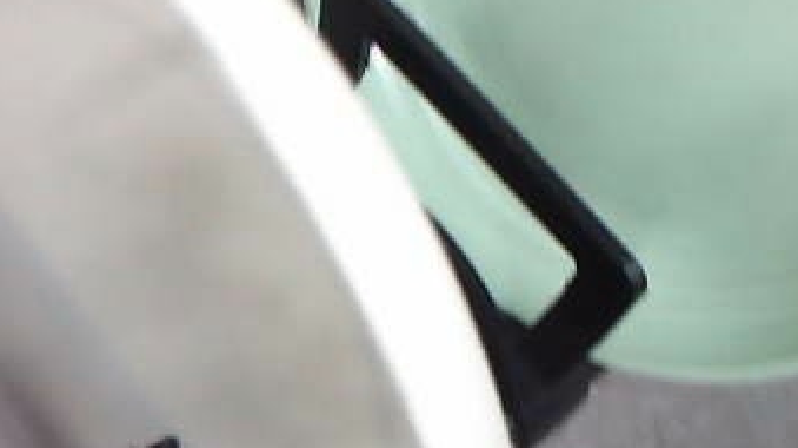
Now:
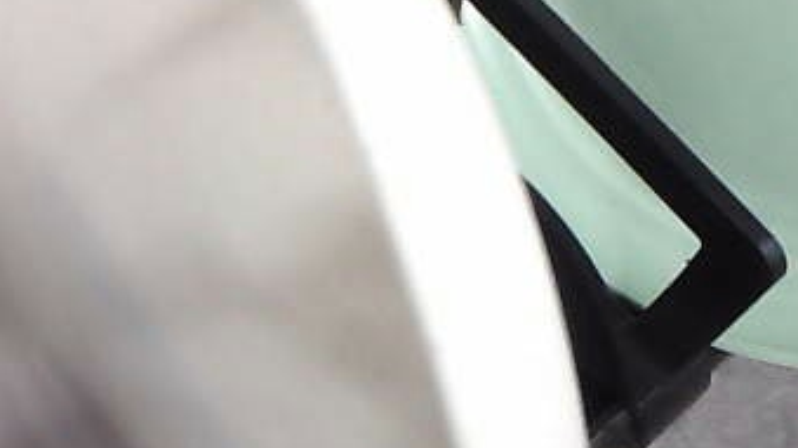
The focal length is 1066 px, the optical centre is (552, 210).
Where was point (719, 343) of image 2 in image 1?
[594, 357]
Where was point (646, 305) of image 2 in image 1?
[531, 323]
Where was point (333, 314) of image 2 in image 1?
[251, 311]
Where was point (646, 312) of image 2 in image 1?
[531, 330]
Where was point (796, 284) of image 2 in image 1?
[660, 302]
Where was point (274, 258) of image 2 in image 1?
[200, 262]
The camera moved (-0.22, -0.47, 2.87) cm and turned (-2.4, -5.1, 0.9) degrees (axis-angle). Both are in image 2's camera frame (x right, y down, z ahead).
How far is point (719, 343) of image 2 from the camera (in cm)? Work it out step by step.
In image 1: (594, 357)
Lens distortion: small
With the camera's turn undone = (594, 357) rotated by (2.4, 5.1, -0.9) degrees = (691, 311)
Disparity in y = 311 - 343 = -32 px
Pixels from centre = 311 - 210 = 101 px
Depth = (focal length · move down - pixels from centre · move ahead) / disparity = (1066 · (-0.47) - 101 · 2.87) / (-32) = (-501.02 - 289.87) / (-32) = -790.89 / (-32) = 24.7 cm
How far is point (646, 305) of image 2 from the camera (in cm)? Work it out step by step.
In image 1: (531, 323)
Lens distortion: small
With the camera's turn undone = (531, 323) rotated by (2.4, 5.1, -0.9) degrees = (627, 278)
Disparity in y = 278 - 305 = -27 px
Pixels from centre = 278 - 210 = 68 px
Depth = (focal length · move down - pixels from centre · move ahead) / disparity = (1066 · (-0.47) - 68 · 2.87) / (-27) = (-501.02 - 195.16) / (-27) = -696.18 / (-27) = 25.8 cm
